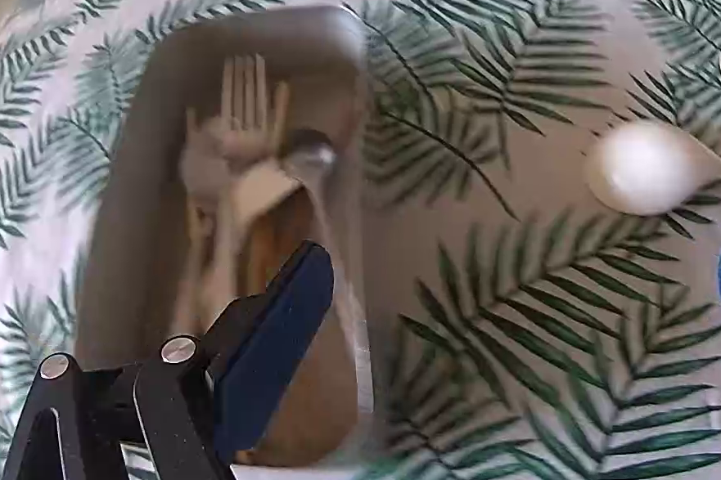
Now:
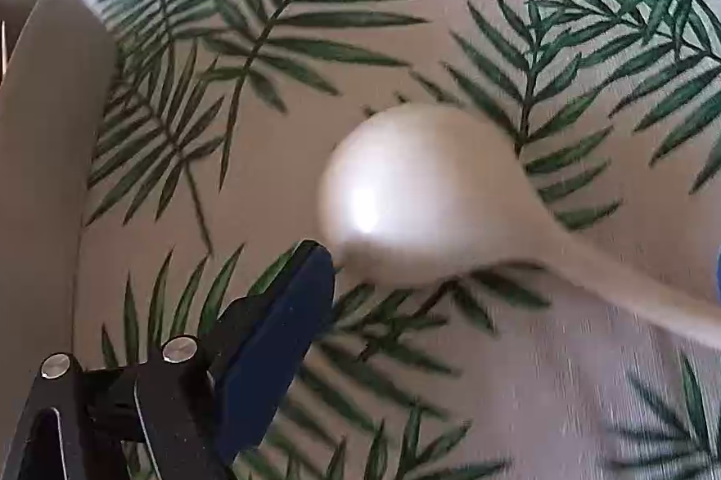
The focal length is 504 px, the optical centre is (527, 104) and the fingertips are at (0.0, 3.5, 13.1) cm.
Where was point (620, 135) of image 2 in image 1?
out of view
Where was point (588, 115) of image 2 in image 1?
[707, 133]
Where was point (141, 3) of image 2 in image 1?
[380, 58]
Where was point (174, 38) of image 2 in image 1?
[427, 86]
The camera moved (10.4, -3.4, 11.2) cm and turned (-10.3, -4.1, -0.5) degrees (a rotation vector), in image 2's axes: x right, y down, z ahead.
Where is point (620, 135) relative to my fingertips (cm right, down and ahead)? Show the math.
In image 1: out of view, so can't triangulate
Estimated depth ≈ 14.9 cm
Right of the camera = (x - centre x) * depth / focal length = (620 - 527) * 14.9 / 504 = 2.7 cm
Down from the camera = (y - centre y) * depth / focal length = (135 - 104) * 14.9 / 504 = 0.9 cm
From the fingertips = (right, down, depth) - fingertips = (2.7, 0.9, 14.9) - (0.0, 3.5, 13.1) = (2.7, -2.6, 1.8) cm
Would closing now pinch that exact spot? no
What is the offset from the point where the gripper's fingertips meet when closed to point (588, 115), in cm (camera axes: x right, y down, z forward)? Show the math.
In image 1: (707, 133)
Lens distortion: too large to triangulate
Estimated depth ≈ 15.2 cm
Right of the camera = (x - centre x) * depth / focal length = (588 - 527) * 15.2 / 504 = 1.8 cm
Down from the camera = (y - centre y) * depth / focal length = (115 - 104) * 15.2 / 504 = 0.3 cm
From the fingertips = (right, down, depth) - fingertips = (1.8, 0.3, 15.2) - (0.0, 3.5, 13.1) = (1.8, -3.2, 2.1) cm
Would closing now pinch that exact spot? no
